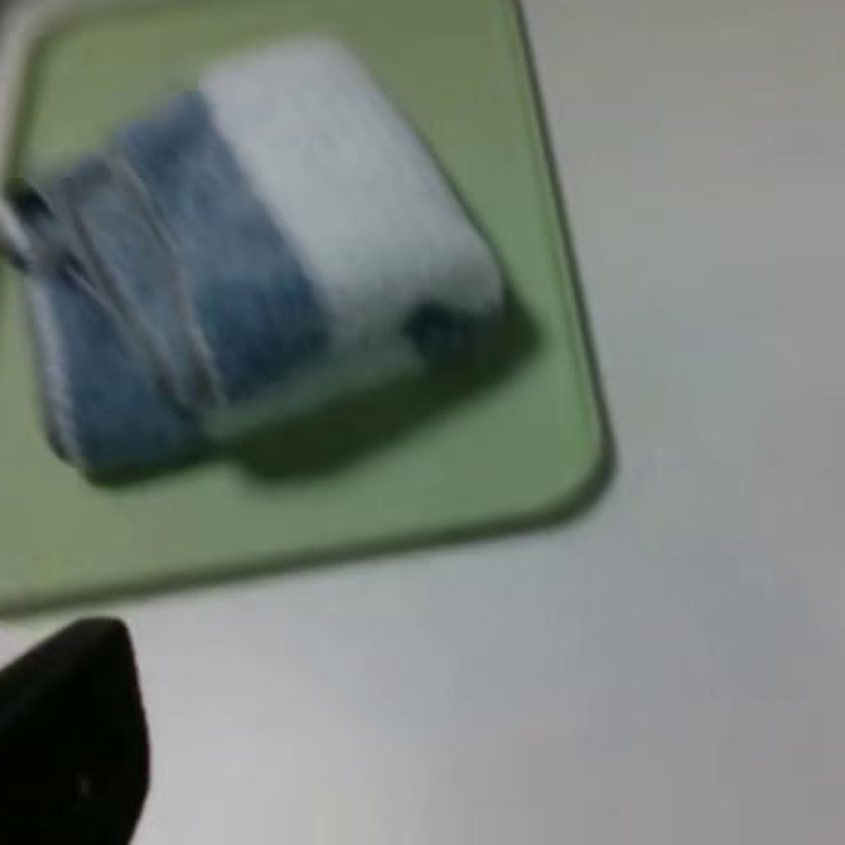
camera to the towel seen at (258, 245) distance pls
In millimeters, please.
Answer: 400 mm.
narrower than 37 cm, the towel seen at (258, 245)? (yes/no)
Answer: Yes.
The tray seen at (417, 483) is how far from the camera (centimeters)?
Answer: 42.5 cm.
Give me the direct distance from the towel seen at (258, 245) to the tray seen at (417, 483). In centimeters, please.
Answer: 10.6 cm.
